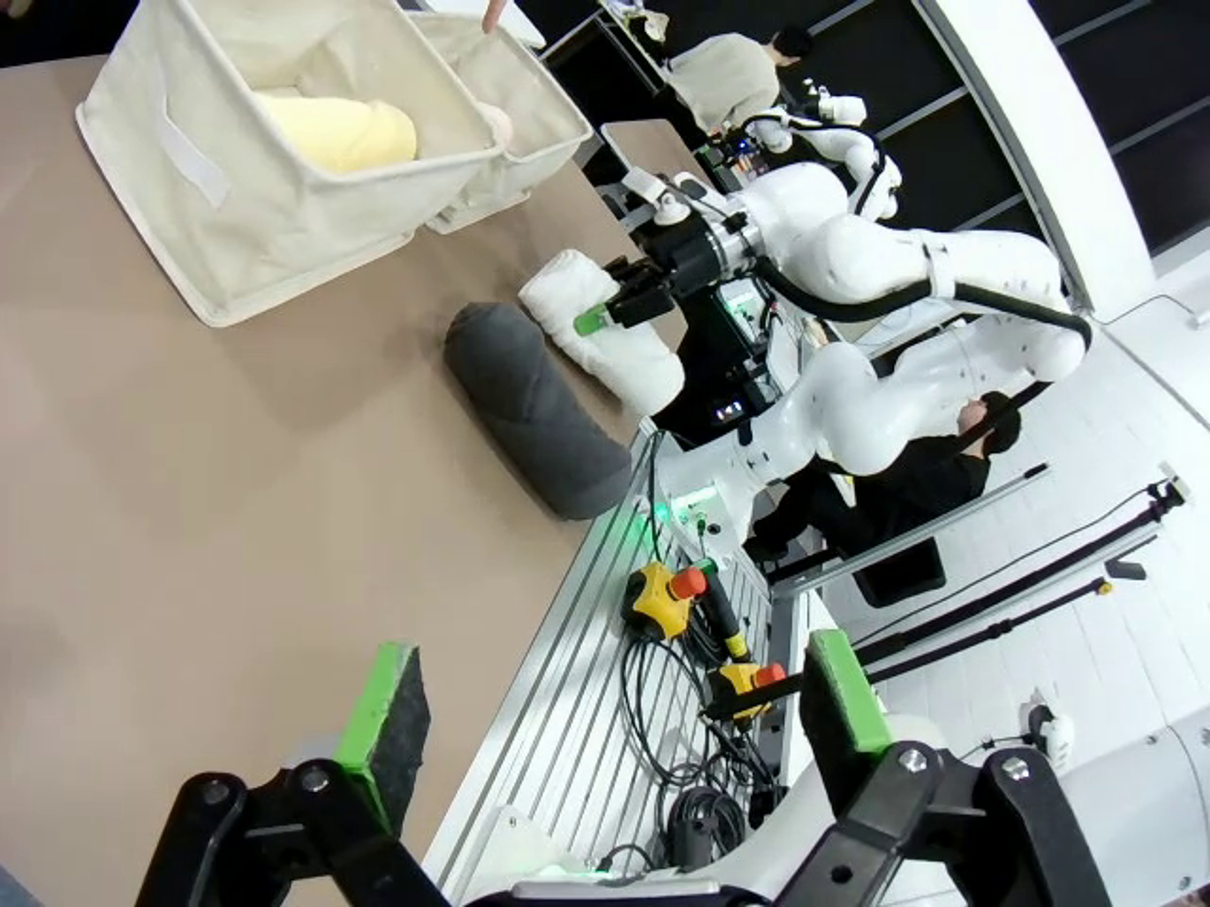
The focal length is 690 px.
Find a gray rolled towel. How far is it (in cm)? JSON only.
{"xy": [539, 409], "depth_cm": 55.7}
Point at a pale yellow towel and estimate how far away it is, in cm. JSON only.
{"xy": [345, 129], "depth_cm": 46.8}
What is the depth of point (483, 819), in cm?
54.9
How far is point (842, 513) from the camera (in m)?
2.223
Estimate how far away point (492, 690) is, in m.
0.451
